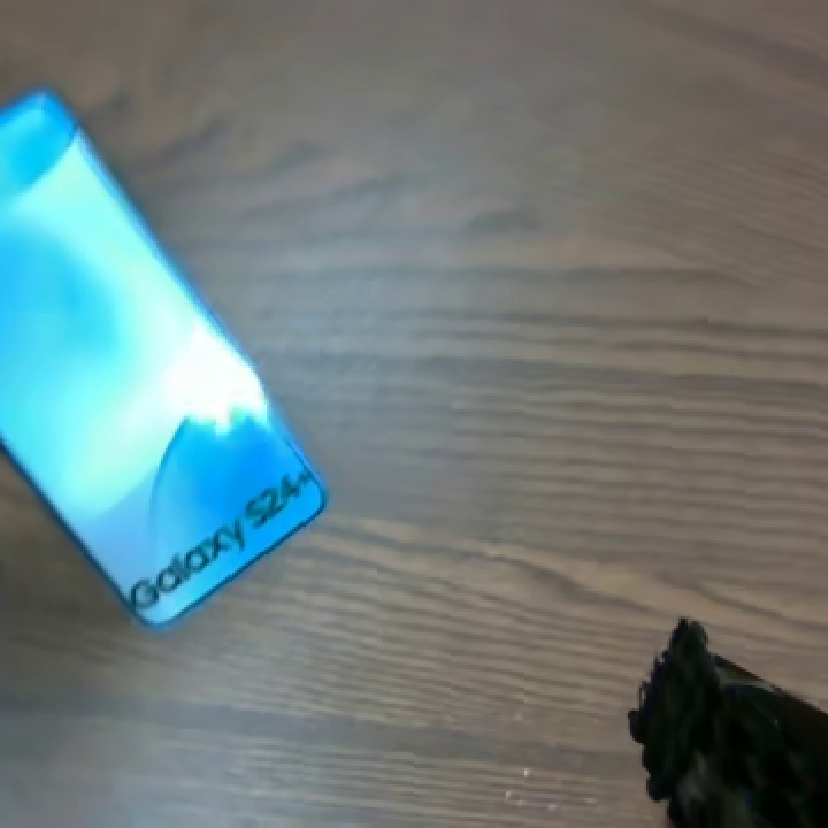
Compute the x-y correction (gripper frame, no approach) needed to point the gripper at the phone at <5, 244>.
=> Left 8.8 cm, up 2.0 cm.
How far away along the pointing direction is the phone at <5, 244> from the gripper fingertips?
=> Around 14.9 cm.
